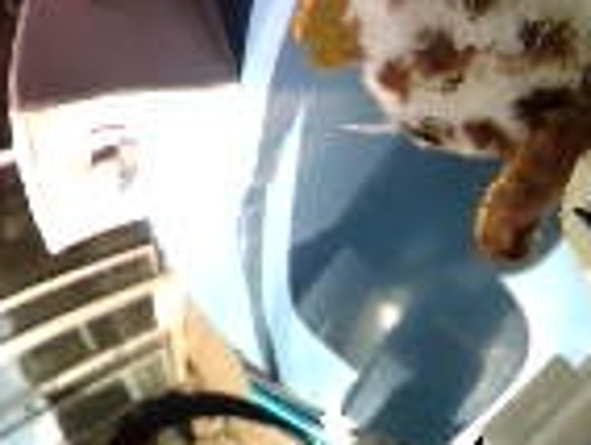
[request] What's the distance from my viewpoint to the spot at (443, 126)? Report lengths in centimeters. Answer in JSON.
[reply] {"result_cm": 6.7}
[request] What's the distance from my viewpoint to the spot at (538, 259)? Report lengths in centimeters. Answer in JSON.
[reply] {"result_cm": 10.5}
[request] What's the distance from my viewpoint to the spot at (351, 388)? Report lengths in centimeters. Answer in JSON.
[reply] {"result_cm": 24.4}
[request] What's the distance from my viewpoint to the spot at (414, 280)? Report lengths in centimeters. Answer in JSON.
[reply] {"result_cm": 16.3}
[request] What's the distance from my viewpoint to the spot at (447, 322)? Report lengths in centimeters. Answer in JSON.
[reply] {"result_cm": 15.2}
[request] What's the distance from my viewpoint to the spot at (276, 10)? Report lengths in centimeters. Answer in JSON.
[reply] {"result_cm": 19.7}
